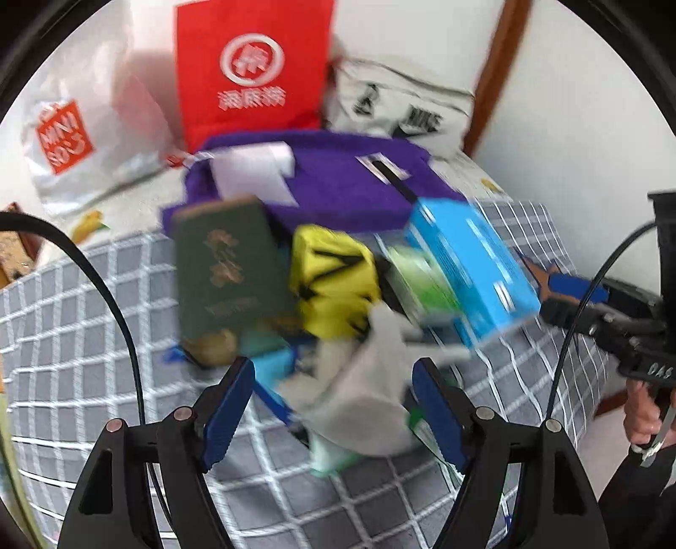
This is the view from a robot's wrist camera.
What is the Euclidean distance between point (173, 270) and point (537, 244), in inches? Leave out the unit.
21.7
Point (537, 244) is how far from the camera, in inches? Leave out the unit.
14.2
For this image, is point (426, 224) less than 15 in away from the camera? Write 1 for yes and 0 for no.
1
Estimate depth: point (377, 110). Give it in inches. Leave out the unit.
14.0
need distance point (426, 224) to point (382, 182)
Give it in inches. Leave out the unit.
5.3
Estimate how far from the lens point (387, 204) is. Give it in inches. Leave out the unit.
12.5
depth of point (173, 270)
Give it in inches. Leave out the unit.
8.4
